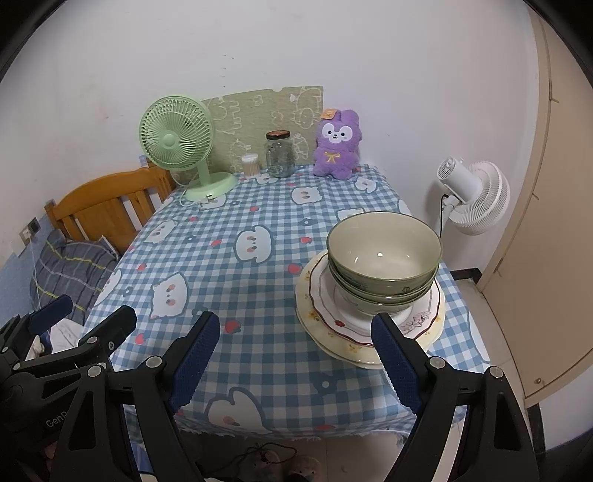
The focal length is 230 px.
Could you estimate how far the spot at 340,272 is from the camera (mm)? ~217 mm
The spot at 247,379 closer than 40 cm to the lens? Yes
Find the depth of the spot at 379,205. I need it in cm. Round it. ~53 cm
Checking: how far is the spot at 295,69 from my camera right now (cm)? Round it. ~52 cm
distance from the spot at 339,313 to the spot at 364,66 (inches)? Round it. ~28 in
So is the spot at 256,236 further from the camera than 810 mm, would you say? No
